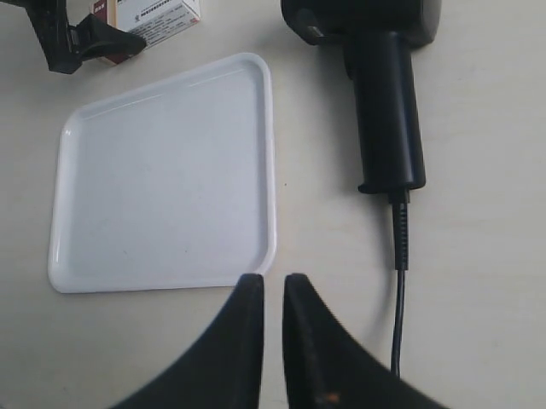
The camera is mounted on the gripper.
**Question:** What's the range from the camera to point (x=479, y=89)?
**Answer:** I'd estimate 272 millimetres.

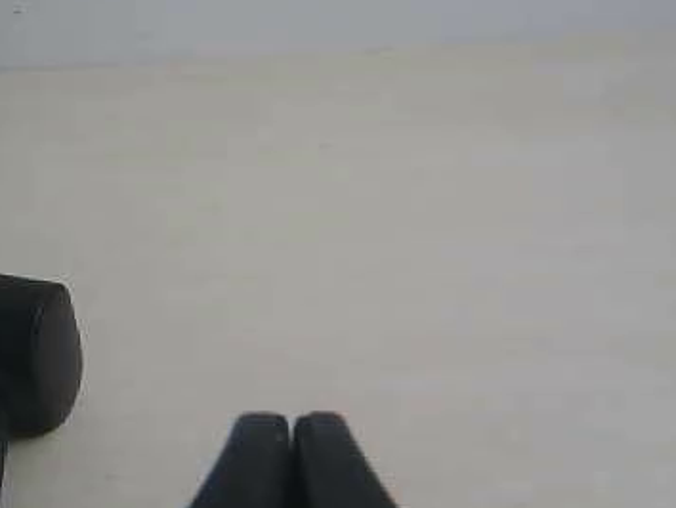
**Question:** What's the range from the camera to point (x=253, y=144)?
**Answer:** I'd estimate 581 millimetres.

